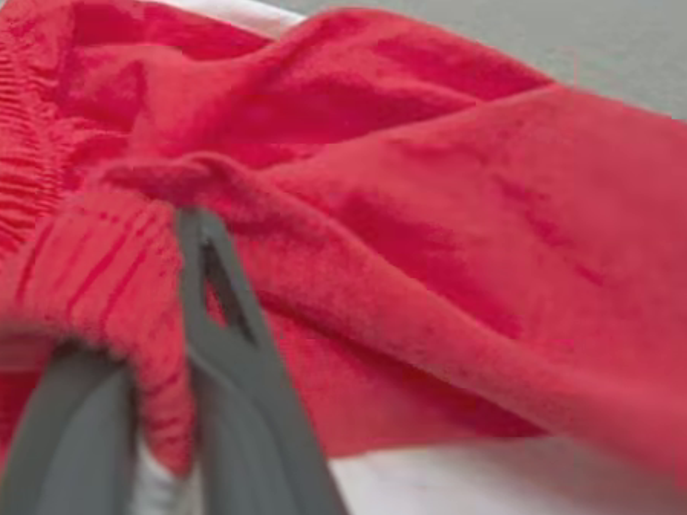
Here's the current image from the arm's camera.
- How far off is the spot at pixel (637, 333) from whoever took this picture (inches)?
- roughly 7.6 inches
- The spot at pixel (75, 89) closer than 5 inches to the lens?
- no
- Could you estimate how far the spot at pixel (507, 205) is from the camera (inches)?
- roughly 7.9 inches
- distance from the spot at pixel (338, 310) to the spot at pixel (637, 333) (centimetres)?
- roughly 7.3 centimetres
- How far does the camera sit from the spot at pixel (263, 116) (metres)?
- roughly 0.212 metres
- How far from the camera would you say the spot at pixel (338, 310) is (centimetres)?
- roughly 16.7 centimetres
